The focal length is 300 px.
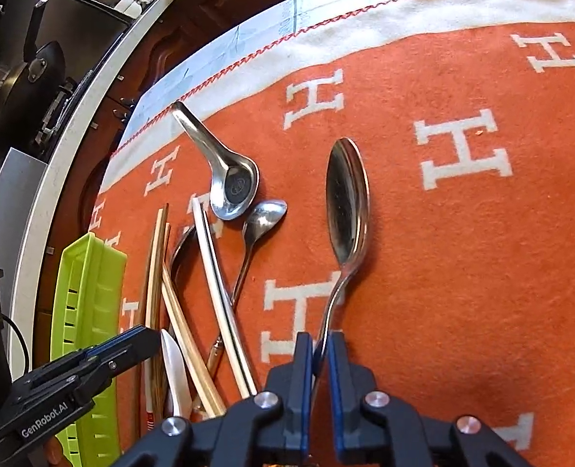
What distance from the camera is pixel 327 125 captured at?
178 mm

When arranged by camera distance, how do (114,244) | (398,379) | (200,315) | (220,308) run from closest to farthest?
(398,379)
(220,308)
(200,315)
(114,244)

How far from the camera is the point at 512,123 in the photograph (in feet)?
0.374

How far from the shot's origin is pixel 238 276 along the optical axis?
173 millimetres

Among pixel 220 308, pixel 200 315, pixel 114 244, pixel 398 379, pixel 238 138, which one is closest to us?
pixel 398 379

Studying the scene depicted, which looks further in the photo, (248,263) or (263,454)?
(248,263)

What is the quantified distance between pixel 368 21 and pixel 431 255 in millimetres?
207

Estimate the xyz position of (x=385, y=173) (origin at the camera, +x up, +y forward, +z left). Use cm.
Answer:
(3.2, 14.5, -4.9)

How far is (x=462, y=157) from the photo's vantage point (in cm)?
12.5

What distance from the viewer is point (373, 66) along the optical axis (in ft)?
0.579

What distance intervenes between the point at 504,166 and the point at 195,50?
2.748ft

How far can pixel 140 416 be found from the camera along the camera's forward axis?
19.3 cm

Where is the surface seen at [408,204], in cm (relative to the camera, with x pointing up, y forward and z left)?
(1.5, 13.3, -5.7)

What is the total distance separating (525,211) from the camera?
0.100m

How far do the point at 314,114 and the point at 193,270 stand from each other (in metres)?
0.134

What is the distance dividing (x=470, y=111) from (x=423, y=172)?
48 millimetres

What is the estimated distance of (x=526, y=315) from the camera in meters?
0.088

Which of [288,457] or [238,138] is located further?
[238,138]

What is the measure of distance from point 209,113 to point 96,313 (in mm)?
214

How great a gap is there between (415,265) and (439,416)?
67 mm

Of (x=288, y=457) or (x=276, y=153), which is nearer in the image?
(x=288, y=457)

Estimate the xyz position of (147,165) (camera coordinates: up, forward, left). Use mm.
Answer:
(80, 310, 161)

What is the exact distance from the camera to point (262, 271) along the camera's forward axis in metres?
0.166
